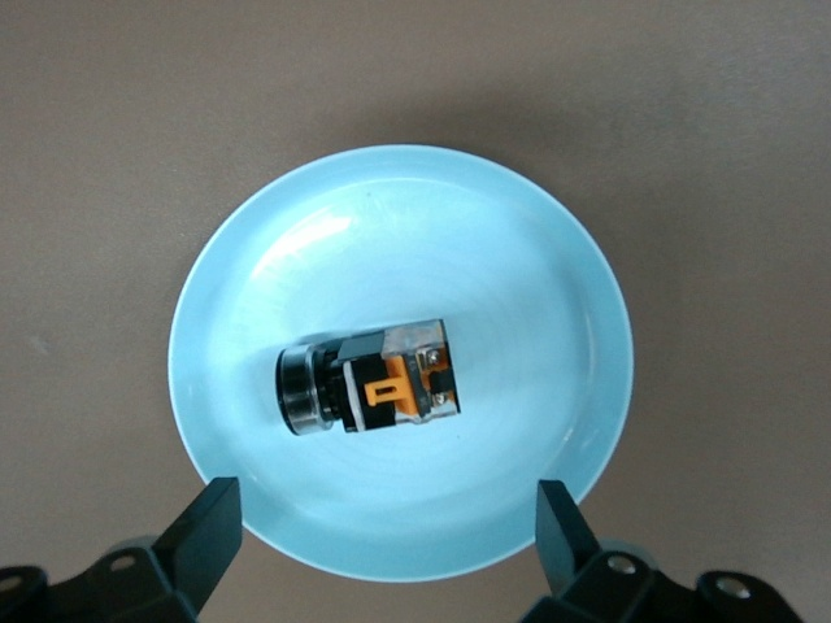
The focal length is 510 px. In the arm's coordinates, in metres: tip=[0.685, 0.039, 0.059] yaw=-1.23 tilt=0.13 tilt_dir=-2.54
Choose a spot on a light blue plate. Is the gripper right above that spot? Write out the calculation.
Light blue plate: at (373, 236)
Where the gripper would land: (391, 430)
Offset right in the image ≈ -0.005 m
Offset up in the image ≈ 0.085 m
Image right, in the arm's axes = (cos(yaw), sin(yaw)) = (cos(-1.23), sin(-1.23)) = (0.334, -0.942)
Image up, in the arm's axes = (-sin(yaw), cos(yaw)) = (0.942, 0.334)
Move = offset right · image right + offset up · image up = -0.005 · (0.334, -0.942) + 0.085 · (0.942, 0.334) = (0.078, 0.033) m
New position = tip + move = (0.685, 0.039) + (0.078, 0.033) = (0.763, 0.072) m
Distance to move = √(0.078² + 0.033²) = 0.085 m
Lined up (within 0.02 m)? 0.085 ≥ 0.02, so no
